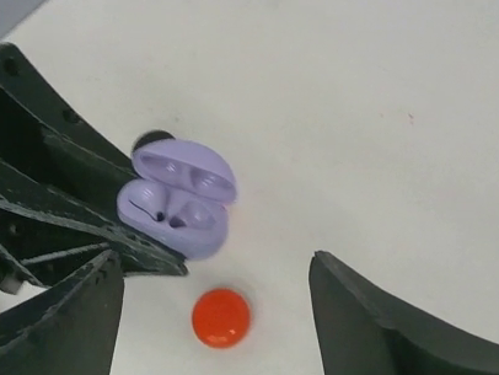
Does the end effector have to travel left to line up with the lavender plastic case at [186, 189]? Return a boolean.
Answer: True
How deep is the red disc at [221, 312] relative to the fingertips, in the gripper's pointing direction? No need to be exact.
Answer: The red disc at [221, 312]: 10 centimetres.
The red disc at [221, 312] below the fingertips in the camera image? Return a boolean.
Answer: True.
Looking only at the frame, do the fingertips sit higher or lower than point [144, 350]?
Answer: The fingertips are higher in the frame.
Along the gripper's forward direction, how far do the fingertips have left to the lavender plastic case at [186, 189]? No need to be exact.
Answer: Approx. 5 centimetres.
